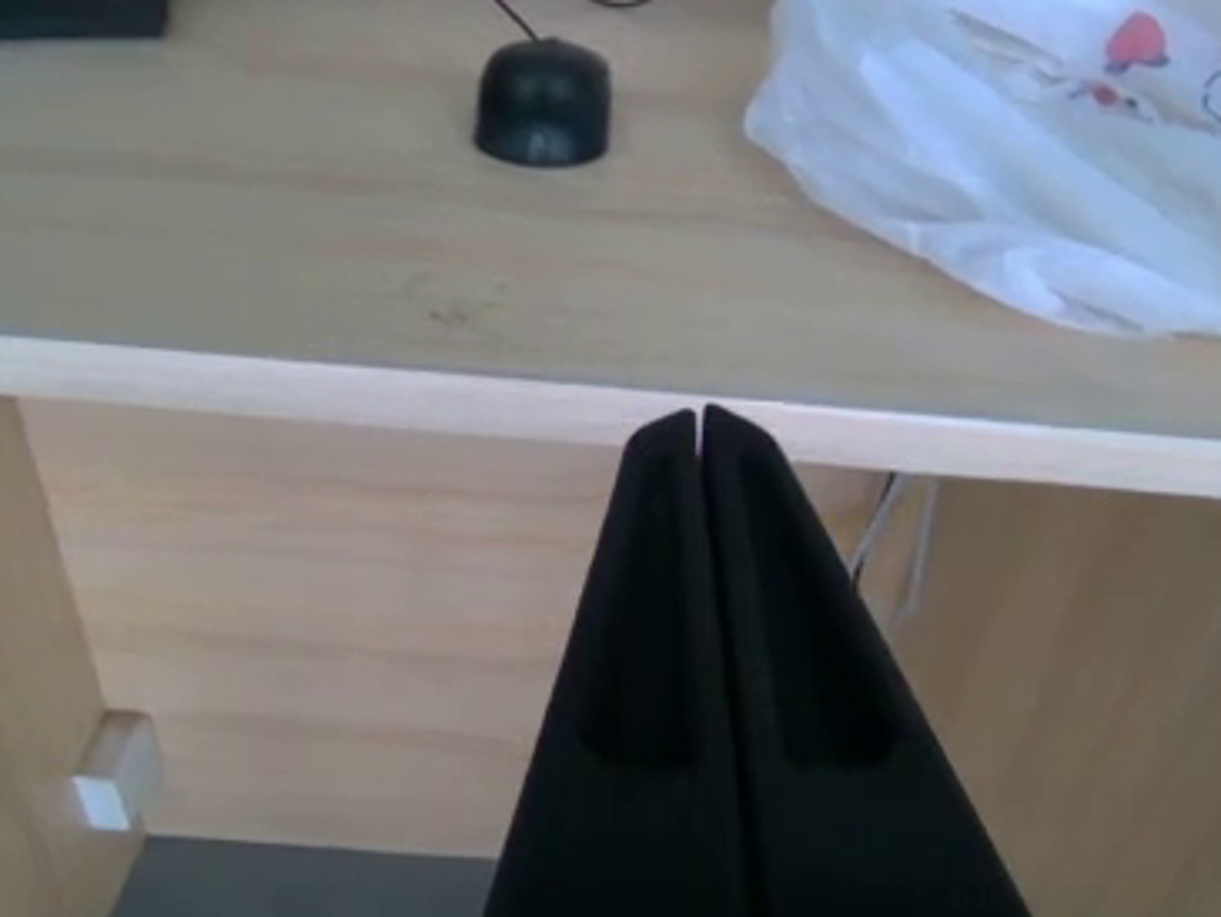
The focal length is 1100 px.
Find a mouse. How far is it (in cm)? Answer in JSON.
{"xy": [543, 81], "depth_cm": 39.7}
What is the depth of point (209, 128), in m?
0.405
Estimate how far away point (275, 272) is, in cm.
31.4
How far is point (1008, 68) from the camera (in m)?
0.499
